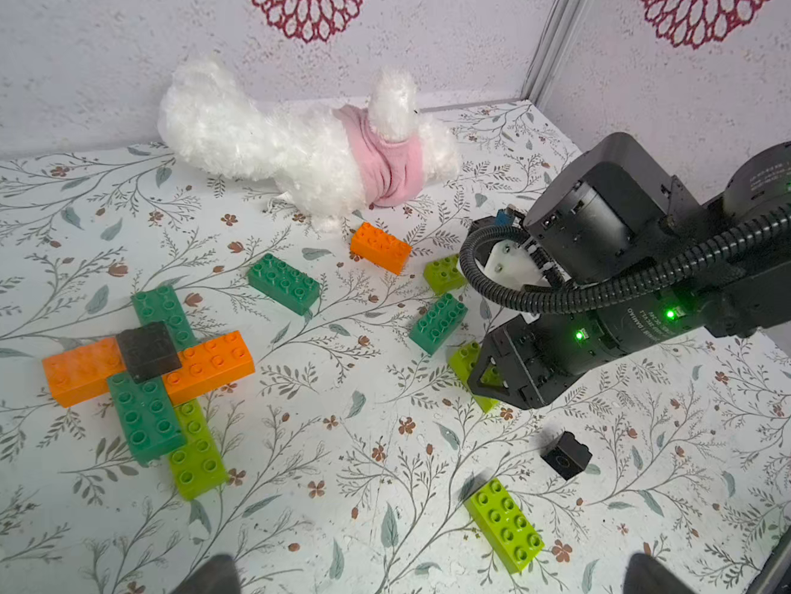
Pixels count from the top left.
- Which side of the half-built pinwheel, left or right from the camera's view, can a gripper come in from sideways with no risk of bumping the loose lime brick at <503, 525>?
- Left.
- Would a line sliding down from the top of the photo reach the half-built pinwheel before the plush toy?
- No.
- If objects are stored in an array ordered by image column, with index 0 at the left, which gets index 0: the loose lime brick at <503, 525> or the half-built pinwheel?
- The half-built pinwheel.
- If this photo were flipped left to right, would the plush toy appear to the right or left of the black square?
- Right.
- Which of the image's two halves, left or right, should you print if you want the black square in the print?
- Right.
